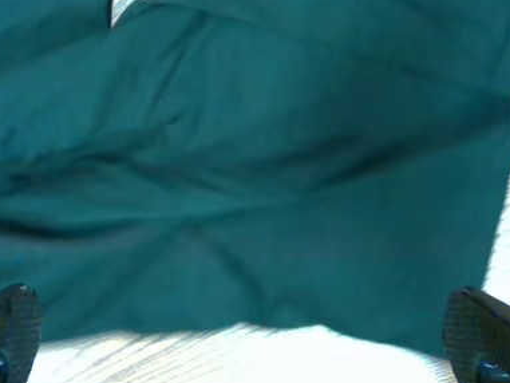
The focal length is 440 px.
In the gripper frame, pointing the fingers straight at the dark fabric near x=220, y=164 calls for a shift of 0.7 inches to the left and 3.5 inches down.
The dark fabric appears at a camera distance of 14.2 inches.
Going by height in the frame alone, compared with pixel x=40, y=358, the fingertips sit higher.
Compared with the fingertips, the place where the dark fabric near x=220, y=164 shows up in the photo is higher.
